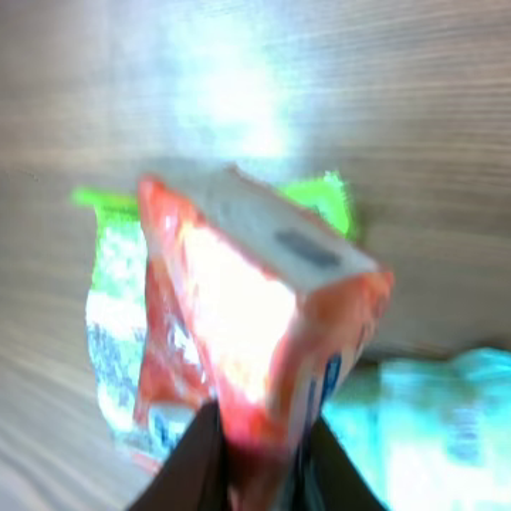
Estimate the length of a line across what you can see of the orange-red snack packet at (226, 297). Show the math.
True size ~ 4.5 cm
Edge pixels: (149, 244), (342, 378)
Apparent size = sqrt((342 - 149)**2 + (378 - 244)**2) = 235 px
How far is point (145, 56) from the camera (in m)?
0.246
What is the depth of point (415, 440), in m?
0.156
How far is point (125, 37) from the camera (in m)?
0.253
